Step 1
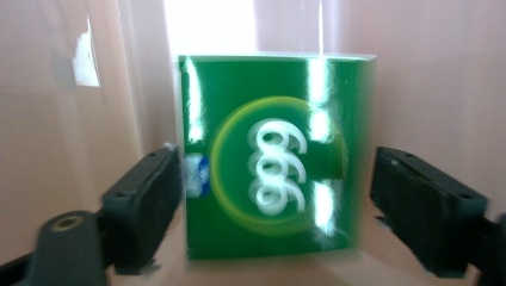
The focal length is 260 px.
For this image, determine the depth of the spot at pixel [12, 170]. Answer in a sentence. The spot at pixel [12, 170] is at a depth of 17.8cm.
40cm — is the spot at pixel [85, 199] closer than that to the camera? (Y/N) Y.
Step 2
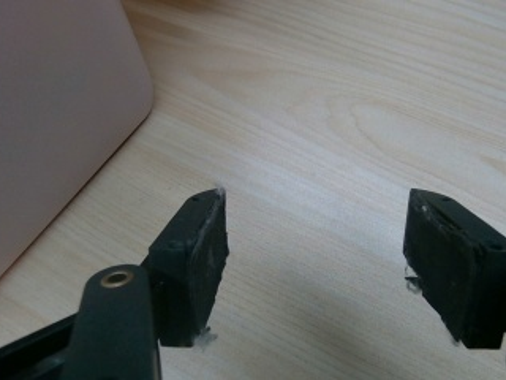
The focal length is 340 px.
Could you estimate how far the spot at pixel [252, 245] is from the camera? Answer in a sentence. From the lens, the spot at pixel [252, 245] is about 14.5cm away.
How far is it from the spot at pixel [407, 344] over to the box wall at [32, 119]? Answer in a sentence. From the spot at pixel [407, 344] to the box wall at [32, 119] it is 15.6cm.
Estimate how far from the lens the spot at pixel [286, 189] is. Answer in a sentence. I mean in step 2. The estimated depth of the spot at pixel [286, 189] from the camera is 15.5cm.
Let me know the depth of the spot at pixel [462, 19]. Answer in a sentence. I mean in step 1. The camera is separated from the spot at pixel [462, 19] by 18.4cm.
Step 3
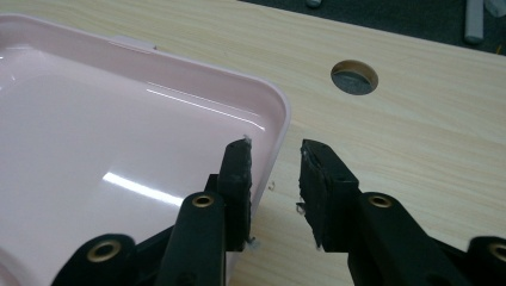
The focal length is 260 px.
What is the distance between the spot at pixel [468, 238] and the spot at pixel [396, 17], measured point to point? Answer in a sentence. Measured point to point, the spot at pixel [468, 238] and the spot at pixel [396, 17] are 138.3cm apart.
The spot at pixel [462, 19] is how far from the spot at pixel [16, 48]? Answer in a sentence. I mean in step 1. Measured point to point, the spot at pixel [16, 48] and the spot at pixel [462, 19] are 30.3cm apart.
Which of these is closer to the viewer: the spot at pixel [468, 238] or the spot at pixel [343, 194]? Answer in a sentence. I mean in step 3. Between the spot at pixel [468, 238] and the spot at pixel [343, 194], the one closer to the camera is the spot at pixel [343, 194].
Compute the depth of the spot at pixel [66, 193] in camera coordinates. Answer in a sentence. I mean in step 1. The spot at pixel [66, 193] has a depth from the camera of 18.6cm.
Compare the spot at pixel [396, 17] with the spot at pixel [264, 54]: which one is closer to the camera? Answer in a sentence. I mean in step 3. When the spot at pixel [396, 17] and the spot at pixel [264, 54] are compared by distance to the camera, the closer is the spot at pixel [264, 54].
